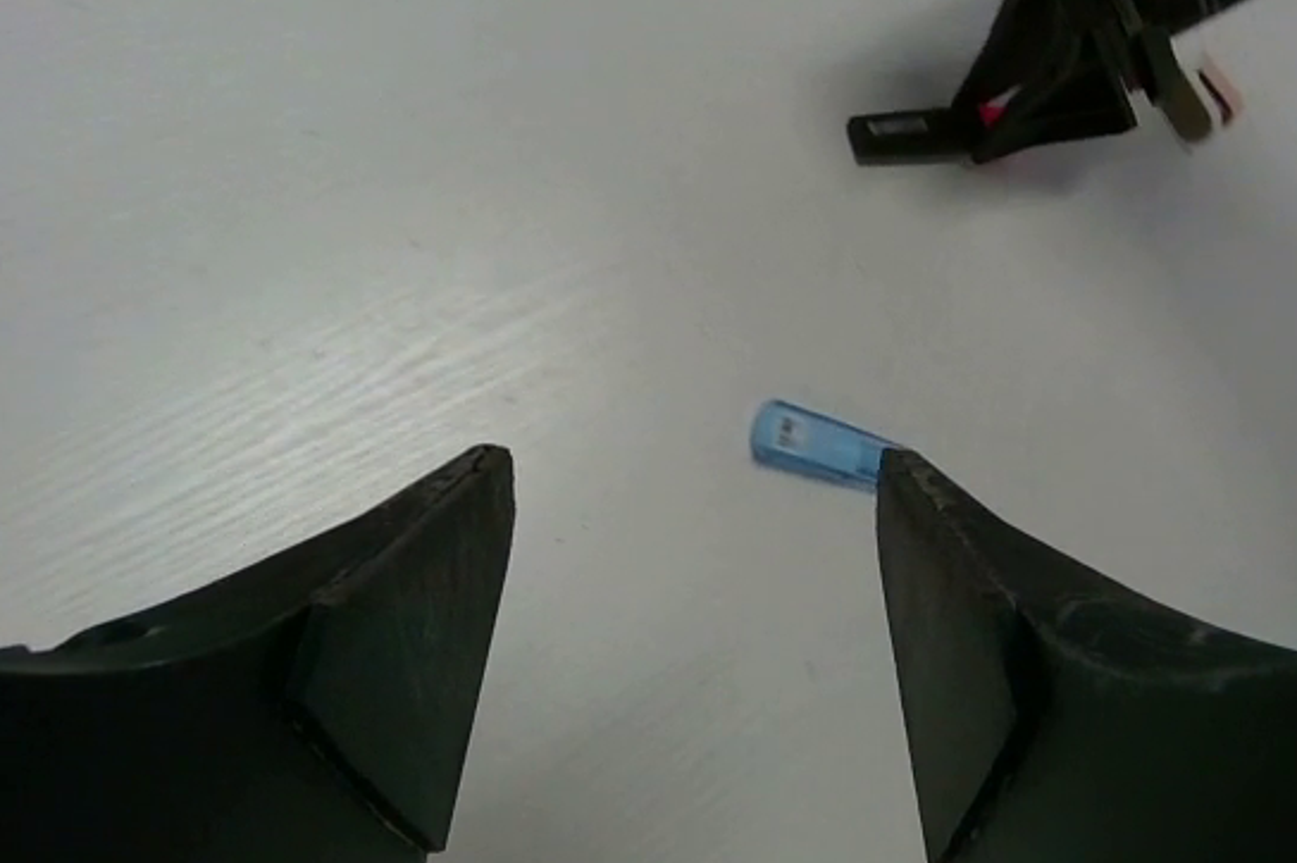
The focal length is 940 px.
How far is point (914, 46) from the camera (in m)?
0.50
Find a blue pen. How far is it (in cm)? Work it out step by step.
Location: (797, 439)
Endpoints: (810, 475), (829, 418)
Size in pixels = √((829 − 810)² + (475 − 418)²) = 60 px
Real size ≈ 2.6 cm
Depth = focal length × real size ÷ size in pixels = 940 × 2.6 ÷ 60 = 40.7 cm
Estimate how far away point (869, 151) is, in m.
0.47
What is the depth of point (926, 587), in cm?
10.8
